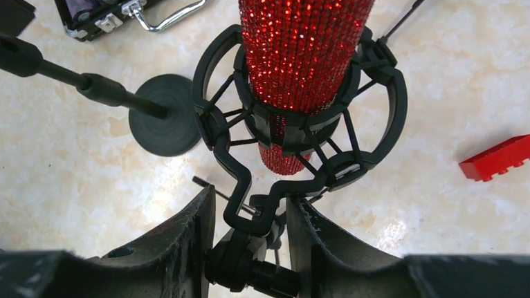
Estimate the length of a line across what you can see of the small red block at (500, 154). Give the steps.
Actual size ~ 2.7 cm
Opposite edges: (496, 145), (507, 168)
Apparent size = sqrt((507 - 496)**2 + (168 - 145)**2) = 25 px
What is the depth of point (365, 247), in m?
0.078
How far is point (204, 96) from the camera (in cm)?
14.1
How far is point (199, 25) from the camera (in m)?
0.404
